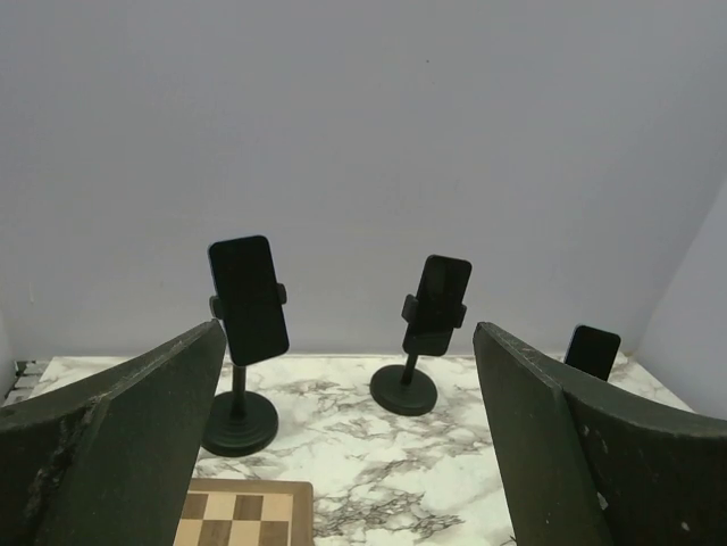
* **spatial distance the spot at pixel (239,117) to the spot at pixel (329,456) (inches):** 18.6
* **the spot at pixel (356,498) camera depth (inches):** 21.5
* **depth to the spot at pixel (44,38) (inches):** 19.9
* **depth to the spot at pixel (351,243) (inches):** 28.4
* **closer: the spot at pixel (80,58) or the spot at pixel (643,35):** spot at pixel (80,58)
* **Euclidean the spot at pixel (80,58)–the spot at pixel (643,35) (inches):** 30.6
